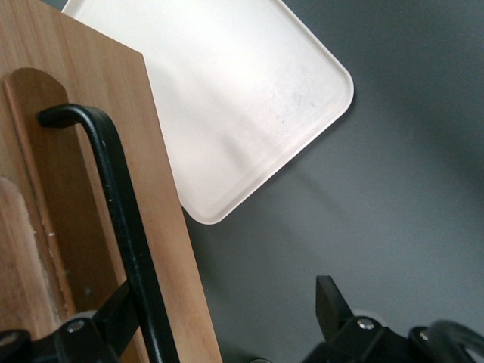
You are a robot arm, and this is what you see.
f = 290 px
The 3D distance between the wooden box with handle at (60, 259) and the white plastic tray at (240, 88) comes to 29.6 cm.
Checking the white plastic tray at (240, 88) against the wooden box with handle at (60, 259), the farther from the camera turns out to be the white plastic tray.
